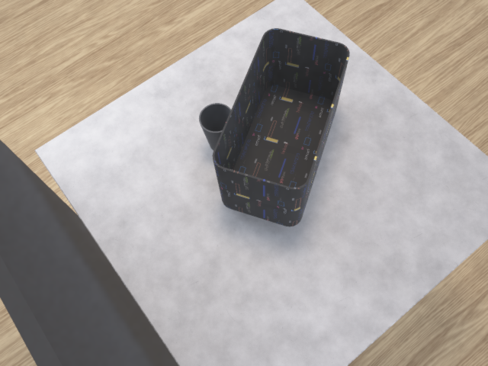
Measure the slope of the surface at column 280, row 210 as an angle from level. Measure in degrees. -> 90°
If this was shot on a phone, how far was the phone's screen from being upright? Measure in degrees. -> 65°
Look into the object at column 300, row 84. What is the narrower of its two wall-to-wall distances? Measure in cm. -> 18.3 cm
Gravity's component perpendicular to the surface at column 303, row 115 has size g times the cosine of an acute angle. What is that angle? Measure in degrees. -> 0°
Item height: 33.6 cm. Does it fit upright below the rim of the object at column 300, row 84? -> no
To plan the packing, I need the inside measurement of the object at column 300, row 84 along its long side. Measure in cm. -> 35.3 cm
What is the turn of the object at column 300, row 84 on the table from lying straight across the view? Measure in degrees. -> 71°
